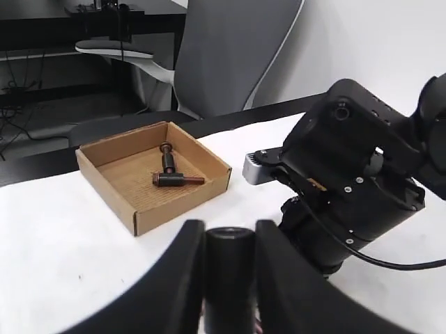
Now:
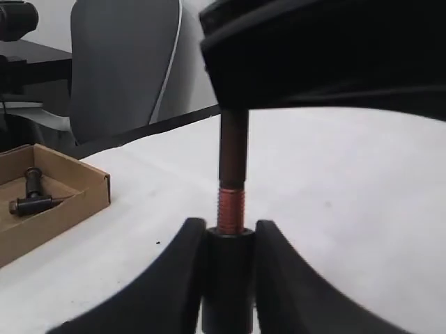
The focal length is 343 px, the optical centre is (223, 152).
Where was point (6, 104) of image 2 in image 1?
[124, 52]
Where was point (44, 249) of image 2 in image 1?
[179, 222]
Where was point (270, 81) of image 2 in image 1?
moved
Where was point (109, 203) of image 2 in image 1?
[226, 189]
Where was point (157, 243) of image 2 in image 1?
hidden
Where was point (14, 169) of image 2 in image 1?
[152, 140]
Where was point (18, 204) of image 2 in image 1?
[159, 177]
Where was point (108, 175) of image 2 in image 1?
[230, 168]
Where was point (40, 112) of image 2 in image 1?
[149, 63]
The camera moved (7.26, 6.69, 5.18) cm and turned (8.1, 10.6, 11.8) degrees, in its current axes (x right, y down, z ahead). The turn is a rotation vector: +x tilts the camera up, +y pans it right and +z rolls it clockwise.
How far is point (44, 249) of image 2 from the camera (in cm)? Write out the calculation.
Same point in image 1: (179, 222)
Lens distortion: small
Corrected for the turn = (179, 222) rotated by (-8.1, -10.6, -11.8) degrees = (131, 293)
Shift in x = 131 - 44 = 87 px
Pixels from centre = 131 - 223 = -92 px
Depth = (focal length × move right - pixels from centre × move ahead) / shift = (343 × 7.26 - (-92) × 5.18) / 87 = (2490.18 - (-476.56)) / 87 = 2966.74 / 87 = 34.1 cm
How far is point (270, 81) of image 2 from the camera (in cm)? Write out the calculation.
Same point in image 1: it moved, so can't triangulate
Estimated depth ≈ 8.8 cm
